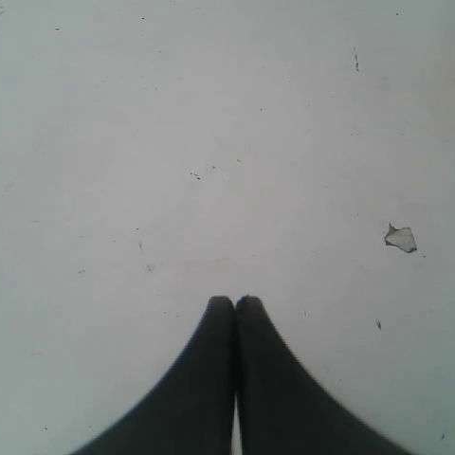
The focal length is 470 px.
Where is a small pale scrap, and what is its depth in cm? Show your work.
Location: (396, 237)
Edges: (387, 233), (414, 242)
Size in pixels = √((414 − 387)² + (242 − 233)²) = 28 px
True size ≈ 1.7 cm
Distance from the camera = focal length × true size / size in pixels = 470 × 1.7 / 28 = 28.5 cm
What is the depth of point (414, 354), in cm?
24.3
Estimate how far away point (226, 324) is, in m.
0.10
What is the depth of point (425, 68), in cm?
44.4
